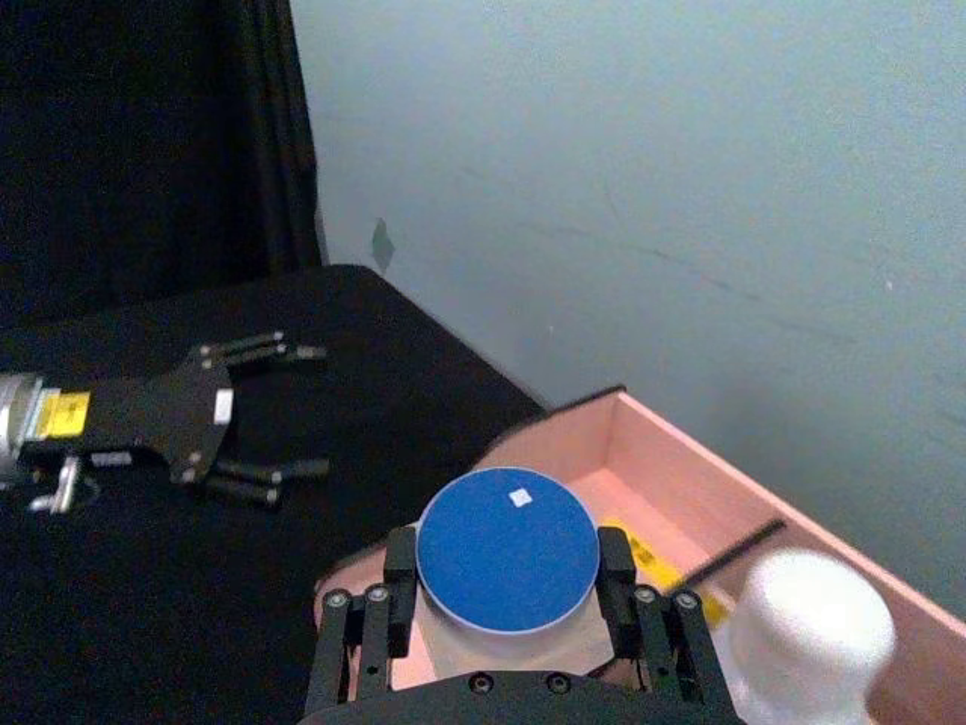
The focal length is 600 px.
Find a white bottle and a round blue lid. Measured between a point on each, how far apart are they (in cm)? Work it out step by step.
White bottle: at (806, 641), depth ≈ 14.8 cm
Round blue lid: at (507, 555), depth ≈ 14.9 cm
Offset in the image plane ≈ 7.8 cm
Depth offset = 14.9 - 14.8 = 0.1 cm
Distance = sqrt(offset in the image plane^2 + depth offset^2) = sqrt(7.8^2 + 0.1^2) = 7.8 cm
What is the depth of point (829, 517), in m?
0.35
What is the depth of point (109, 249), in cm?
79.0
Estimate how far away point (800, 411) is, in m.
0.34
